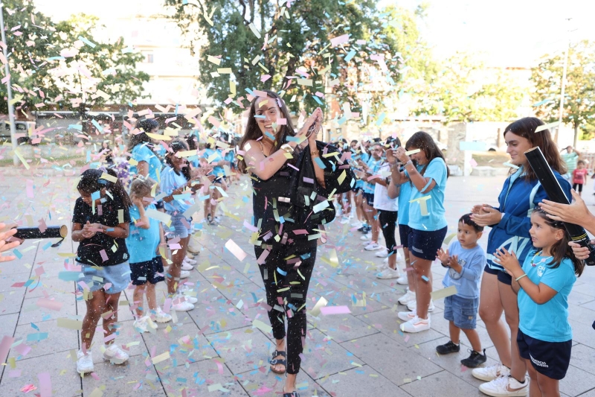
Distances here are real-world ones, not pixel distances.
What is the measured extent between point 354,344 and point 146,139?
119 inches

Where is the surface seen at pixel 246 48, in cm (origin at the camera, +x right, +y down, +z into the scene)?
(-116, -343, 962)

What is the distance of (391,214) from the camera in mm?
5184

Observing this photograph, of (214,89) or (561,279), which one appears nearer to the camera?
(561,279)

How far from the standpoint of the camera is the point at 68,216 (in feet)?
26.6

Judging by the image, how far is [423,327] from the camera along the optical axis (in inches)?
145

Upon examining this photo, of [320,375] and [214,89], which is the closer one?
[320,375]

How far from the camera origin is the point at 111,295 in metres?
3.13

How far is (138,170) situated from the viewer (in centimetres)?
443

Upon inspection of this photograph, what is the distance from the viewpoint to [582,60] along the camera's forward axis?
2408 centimetres

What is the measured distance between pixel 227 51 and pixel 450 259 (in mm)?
8014

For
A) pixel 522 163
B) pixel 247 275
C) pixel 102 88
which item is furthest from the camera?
pixel 102 88

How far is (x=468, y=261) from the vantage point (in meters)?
3.27

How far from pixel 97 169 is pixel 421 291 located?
284 cm

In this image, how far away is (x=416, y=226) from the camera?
367 centimetres

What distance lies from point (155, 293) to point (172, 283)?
9.7 inches

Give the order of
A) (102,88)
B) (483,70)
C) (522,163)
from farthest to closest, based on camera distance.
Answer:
(483,70)
(102,88)
(522,163)

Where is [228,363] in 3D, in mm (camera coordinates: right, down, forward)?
(-513, 1226, 3145)

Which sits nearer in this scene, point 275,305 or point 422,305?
point 275,305

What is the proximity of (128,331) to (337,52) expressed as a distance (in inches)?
331

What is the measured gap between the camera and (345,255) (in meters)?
6.22

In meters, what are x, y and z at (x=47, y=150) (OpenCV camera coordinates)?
(-6.00, -1.16, 10.13)

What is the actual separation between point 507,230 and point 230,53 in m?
8.22
